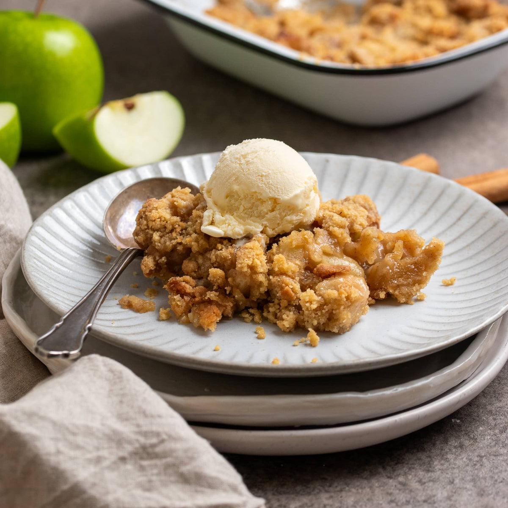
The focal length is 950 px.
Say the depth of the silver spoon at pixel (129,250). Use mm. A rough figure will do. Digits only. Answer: 450
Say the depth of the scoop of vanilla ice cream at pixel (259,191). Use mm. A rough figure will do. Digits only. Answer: 434
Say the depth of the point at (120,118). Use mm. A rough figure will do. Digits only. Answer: 614
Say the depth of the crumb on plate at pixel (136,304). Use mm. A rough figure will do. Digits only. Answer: 426
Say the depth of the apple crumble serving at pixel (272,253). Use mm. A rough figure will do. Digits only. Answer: 427
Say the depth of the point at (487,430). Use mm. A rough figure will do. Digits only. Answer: 402
